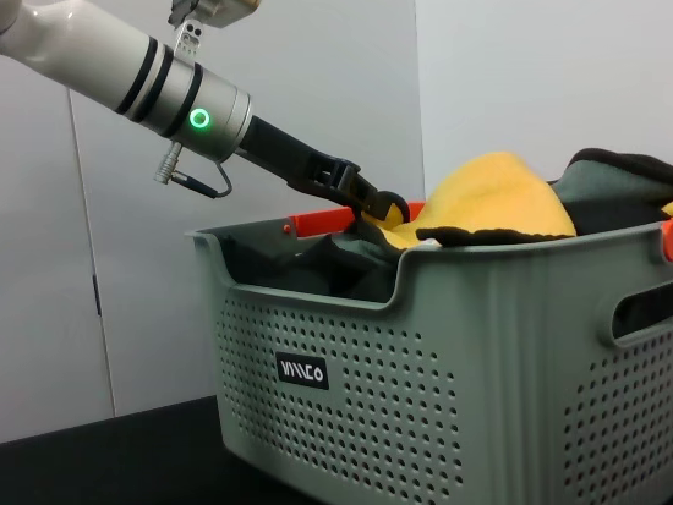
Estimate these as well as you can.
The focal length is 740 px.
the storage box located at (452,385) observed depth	41.9 cm.
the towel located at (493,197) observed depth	51.8 cm.
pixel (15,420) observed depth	72.8 cm.
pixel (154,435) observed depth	70.7 cm.
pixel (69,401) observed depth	75.0 cm.
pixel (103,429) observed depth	73.3 cm.
